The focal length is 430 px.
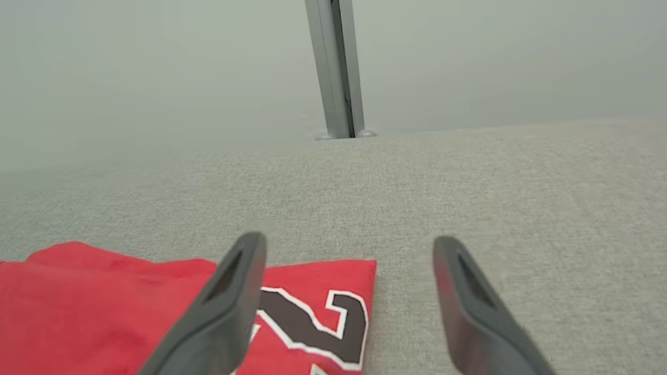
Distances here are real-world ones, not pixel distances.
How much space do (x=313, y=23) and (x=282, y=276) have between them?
512mm

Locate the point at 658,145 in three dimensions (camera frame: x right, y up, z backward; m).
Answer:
(0.253, 0.034, -0.318)

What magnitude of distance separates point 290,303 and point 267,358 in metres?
0.031

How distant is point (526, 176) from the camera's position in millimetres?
296

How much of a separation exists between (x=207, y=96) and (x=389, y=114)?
294mm

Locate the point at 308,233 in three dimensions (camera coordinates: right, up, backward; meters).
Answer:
(-0.016, -0.029, -0.270)

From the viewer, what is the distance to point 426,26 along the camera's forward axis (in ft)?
2.009

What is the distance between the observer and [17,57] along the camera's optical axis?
72.8 centimetres

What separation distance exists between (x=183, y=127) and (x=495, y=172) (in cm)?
58.5

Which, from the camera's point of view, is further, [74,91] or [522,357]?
[74,91]

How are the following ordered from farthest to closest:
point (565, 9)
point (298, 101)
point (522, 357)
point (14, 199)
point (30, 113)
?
point (30, 113) > point (298, 101) > point (565, 9) > point (14, 199) > point (522, 357)

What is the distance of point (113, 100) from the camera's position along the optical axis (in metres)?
0.740

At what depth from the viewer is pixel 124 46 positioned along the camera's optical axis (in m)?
0.690

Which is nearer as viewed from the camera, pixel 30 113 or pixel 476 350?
pixel 476 350

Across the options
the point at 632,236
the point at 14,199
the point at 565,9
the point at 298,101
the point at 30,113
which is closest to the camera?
the point at 632,236

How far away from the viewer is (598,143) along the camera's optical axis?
333 mm

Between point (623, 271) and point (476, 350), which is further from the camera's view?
point (623, 271)

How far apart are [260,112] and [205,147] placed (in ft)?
0.414

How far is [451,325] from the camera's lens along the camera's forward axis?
8.4 centimetres

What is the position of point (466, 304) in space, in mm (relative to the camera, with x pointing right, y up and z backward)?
(26, -23, -80)

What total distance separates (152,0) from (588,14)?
2.012 feet

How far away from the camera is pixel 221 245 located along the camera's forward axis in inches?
10.71

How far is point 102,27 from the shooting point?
2.232ft
